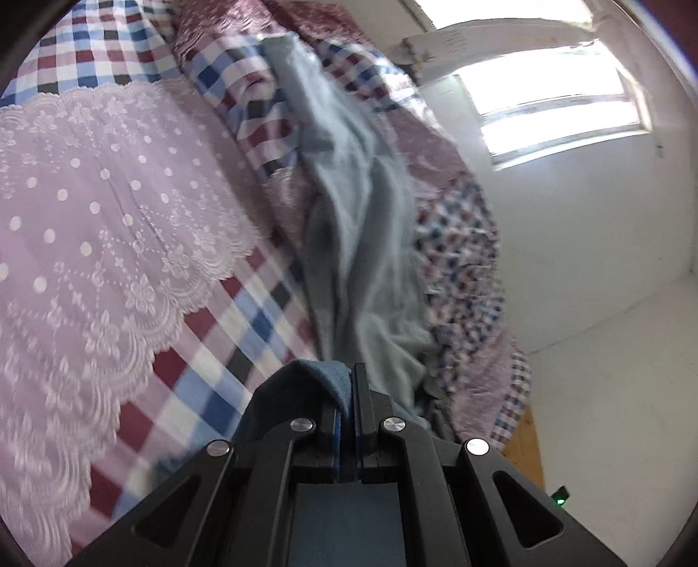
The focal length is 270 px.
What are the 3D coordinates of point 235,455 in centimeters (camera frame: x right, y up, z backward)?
(-3.1, -4.4, -6.3)

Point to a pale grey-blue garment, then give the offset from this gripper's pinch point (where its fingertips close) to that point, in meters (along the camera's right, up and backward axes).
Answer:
(358, 227), offset (0.020, 0.133, -0.211)

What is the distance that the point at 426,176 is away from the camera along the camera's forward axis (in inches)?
20.56

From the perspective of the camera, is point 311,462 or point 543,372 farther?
point 543,372

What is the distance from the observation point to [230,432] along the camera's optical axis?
163mm

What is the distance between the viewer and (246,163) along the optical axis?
261mm

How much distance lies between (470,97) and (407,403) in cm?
108.2

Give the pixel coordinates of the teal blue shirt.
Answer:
(301, 384)

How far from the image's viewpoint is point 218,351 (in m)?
0.183

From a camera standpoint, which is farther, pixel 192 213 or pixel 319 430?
pixel 192 213

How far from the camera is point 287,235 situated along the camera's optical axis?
316mm

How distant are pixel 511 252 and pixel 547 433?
963 mm

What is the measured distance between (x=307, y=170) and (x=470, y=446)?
308 millimetres

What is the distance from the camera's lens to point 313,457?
0.224 ft

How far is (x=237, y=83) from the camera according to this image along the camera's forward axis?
0.698 ft

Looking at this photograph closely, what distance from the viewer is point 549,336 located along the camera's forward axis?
1.284m

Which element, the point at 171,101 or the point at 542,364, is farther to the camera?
the point at 542,364

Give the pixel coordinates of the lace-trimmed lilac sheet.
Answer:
(96,227)

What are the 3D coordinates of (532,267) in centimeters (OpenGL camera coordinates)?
(92.1, 17.3, -106.5)

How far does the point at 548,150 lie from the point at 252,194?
3.932ft
